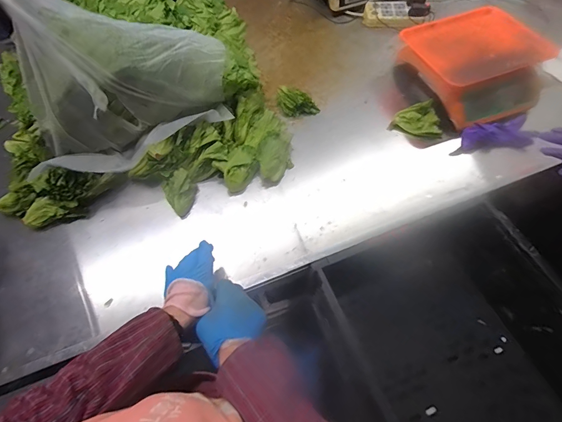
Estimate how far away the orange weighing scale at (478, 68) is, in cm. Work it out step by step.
Edge pixels: (422, 80), (554, 44)
Real size ≈ 34.7 cm
Size in pixels = √((554 − 422)² + (80 − 44)²) = 137 px
Focal length ≈ 330 px
Distance = focal length × real size ÷ size in pixels = 330 × 34.7 ÷ 137 = 83.6 cm
